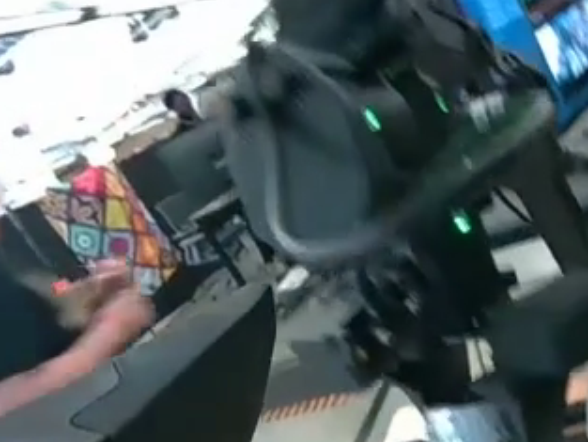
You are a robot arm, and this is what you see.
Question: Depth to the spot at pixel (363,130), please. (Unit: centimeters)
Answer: Roughly 22.4 centimeters.

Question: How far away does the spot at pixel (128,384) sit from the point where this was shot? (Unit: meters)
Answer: Somewhere near 0.072 meters.

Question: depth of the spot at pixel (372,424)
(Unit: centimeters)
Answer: Maybe 262.5 centimeters.

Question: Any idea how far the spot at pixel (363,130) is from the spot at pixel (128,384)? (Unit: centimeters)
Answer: Close to 16.6 centimeters.

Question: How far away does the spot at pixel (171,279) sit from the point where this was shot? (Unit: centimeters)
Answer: Approximately 587.9 centimeters.

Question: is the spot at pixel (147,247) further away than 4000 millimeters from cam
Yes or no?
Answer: Yes.

